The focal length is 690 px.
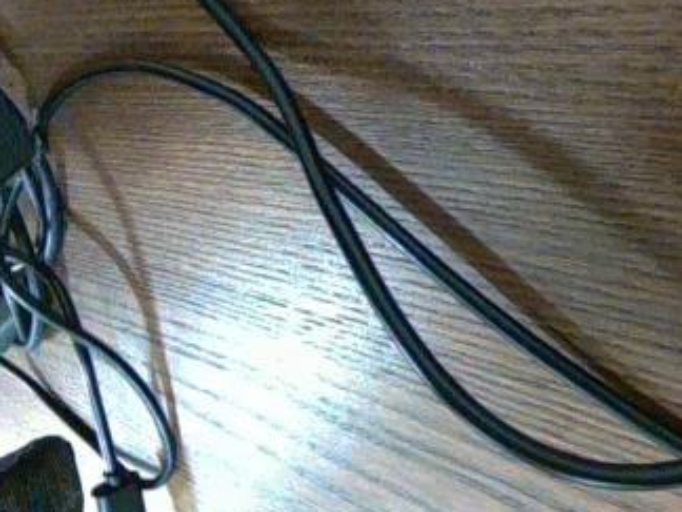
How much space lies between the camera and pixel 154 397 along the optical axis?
0.693 feet

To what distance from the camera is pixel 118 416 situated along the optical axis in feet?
0.761

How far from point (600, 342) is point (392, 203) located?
0.144 ft

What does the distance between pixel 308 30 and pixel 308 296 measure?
56 mm

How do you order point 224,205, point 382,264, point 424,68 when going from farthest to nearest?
point 224,205 > point 382,264 > point 424,68

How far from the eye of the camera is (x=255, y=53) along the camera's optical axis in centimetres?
13.0

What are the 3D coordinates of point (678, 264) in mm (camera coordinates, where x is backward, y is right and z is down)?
(-93, 48, 1)

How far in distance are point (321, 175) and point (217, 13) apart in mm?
38

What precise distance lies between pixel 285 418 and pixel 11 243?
116mm

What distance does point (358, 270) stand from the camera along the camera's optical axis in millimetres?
128

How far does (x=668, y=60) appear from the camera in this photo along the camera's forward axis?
8.5cm

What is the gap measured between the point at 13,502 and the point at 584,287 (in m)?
0.082

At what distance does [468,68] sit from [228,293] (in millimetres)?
88

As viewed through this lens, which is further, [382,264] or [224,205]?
[224,205]

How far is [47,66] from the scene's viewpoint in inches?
7.42

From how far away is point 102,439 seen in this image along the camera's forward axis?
236 mm

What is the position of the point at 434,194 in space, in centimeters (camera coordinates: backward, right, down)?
(-11.8, 1.7, -1.1)

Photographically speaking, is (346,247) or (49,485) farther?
(346,247)

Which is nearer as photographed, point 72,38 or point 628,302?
point 628,302

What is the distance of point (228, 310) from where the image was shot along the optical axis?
17.1 centimetres

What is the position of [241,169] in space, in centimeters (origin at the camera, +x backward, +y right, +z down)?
(-15.0, -2.1, -1.9)

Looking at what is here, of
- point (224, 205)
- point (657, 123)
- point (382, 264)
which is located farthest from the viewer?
point (224, 205)

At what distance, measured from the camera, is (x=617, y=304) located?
102 mm
